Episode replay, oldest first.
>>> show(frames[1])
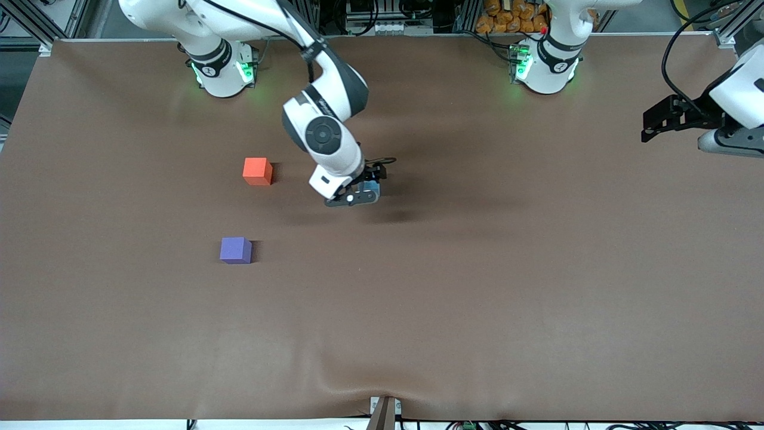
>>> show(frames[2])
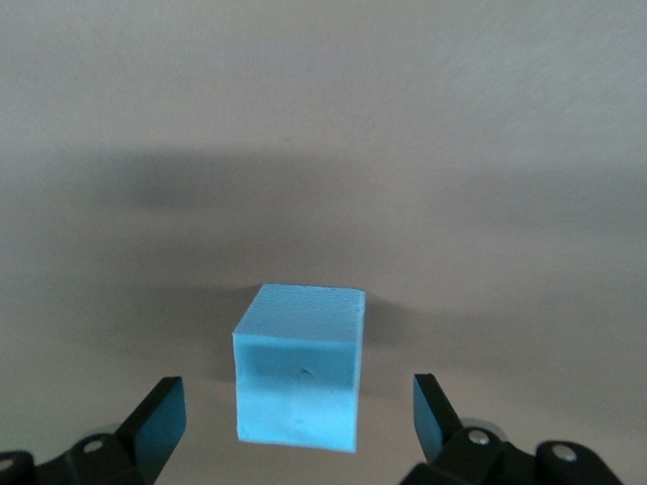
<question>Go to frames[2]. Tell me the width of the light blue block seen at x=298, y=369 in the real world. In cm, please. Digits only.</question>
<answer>5.5</answer>
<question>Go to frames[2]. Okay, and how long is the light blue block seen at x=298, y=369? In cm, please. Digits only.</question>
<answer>7.9</answer>
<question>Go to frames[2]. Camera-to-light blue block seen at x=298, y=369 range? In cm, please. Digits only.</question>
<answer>16.8</answer>
